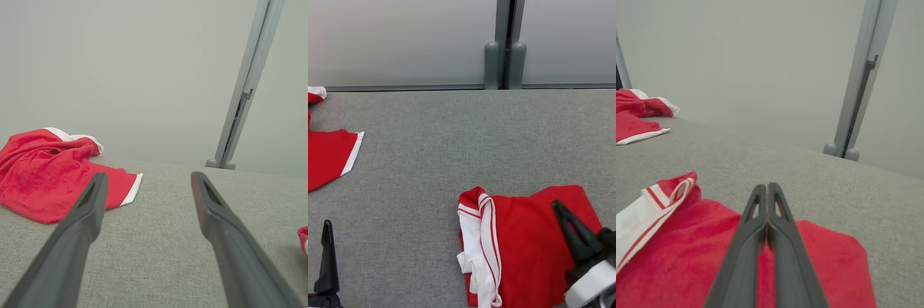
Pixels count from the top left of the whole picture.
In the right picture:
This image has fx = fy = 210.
In this photo, of the spot at pixel column 906, row 269 and the spot at pixel column 835, row 198, the more distant one is the spot at pixel column 835, row 198.
As the crow flies, the spot at pixel column 767, row 20 to the spot at pixel column 906, row 269 is 27.5 in.
Measured from the camera, the closer of the spot at pixel column 696, row 290 and the spot at pixel column 735, row 217 is the spot at pixel column 696, row 290.
From the viewpoint of this photo, the spot at pixel column 767, row 20 is 25.7 in away.
The depth of the spot at pixel column 813, row 108 is 27.7 in.
The distance from the camera to the spot at pixel column 781, row 67 is 27.2 in.
